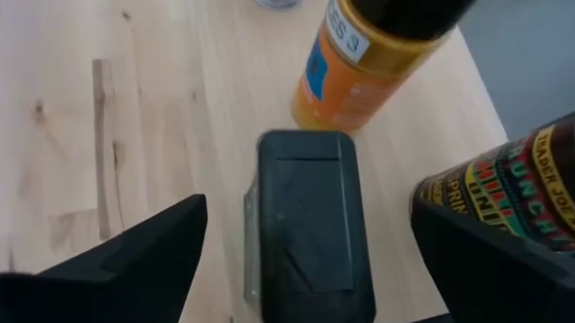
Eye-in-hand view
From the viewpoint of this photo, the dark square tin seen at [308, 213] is 0.09 m away.
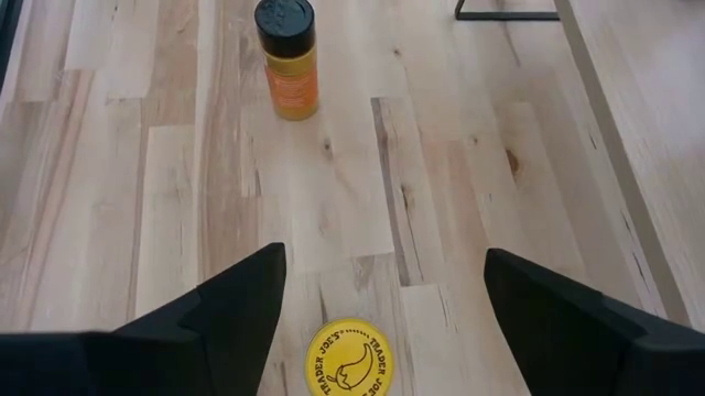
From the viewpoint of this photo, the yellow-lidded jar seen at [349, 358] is 0.19 m away.
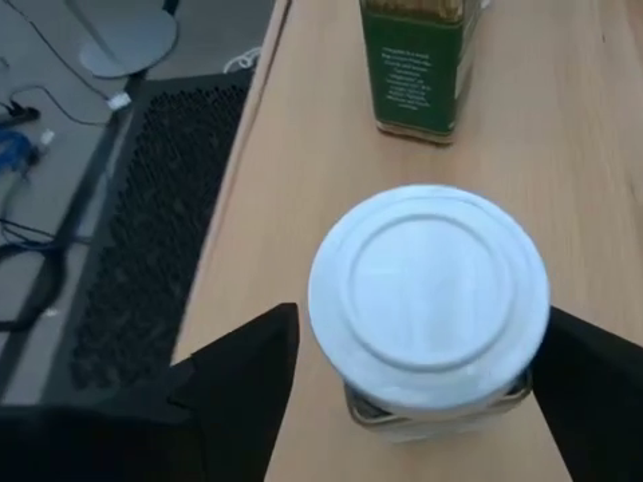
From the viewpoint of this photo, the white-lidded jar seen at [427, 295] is 0.08 m away.
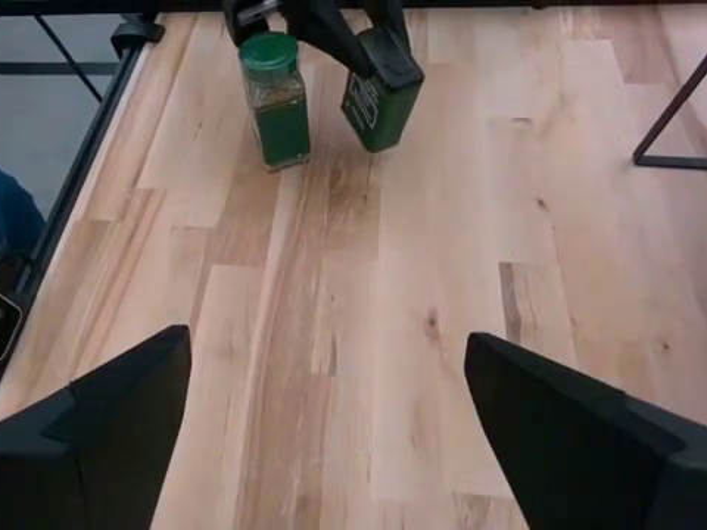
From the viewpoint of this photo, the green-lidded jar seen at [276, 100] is 0.36 m away.
